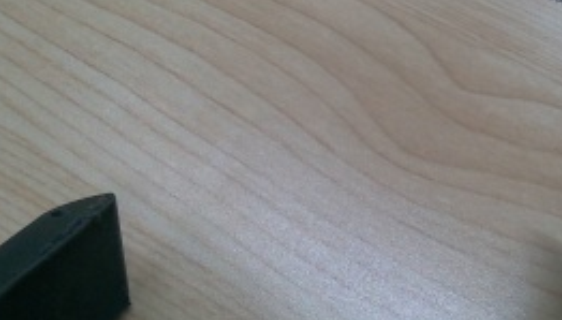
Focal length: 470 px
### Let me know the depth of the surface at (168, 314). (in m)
0.095 meters

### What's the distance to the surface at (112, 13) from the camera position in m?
0.137 meters

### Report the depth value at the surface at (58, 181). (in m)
0.111 meters

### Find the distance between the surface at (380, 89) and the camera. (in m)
0.119 meters

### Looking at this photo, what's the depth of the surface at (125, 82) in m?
0.125 meters

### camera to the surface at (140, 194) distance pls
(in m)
0.108 meters

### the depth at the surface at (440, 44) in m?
0.125 meters

